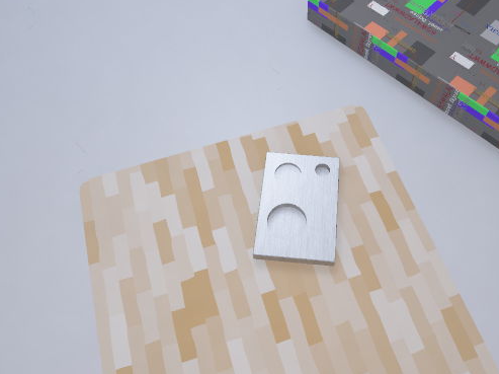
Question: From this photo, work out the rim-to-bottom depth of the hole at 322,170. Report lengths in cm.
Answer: 0.6 centimeters

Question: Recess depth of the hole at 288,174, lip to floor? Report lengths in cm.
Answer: 0.3 centimeters

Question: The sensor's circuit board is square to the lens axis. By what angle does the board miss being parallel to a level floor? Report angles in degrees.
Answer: 27 degrees

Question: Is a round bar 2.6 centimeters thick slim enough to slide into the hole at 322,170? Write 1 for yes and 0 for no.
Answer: 0

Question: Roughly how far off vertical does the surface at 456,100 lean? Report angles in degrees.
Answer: 0 degrees

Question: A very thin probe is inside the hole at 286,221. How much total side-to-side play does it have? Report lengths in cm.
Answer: 3.0 centimeters

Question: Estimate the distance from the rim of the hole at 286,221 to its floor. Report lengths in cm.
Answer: 0.6 centimeters

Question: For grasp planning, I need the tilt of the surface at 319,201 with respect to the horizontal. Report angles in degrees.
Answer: 0 degrees

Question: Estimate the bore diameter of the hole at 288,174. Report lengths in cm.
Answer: 2.1 centimeters

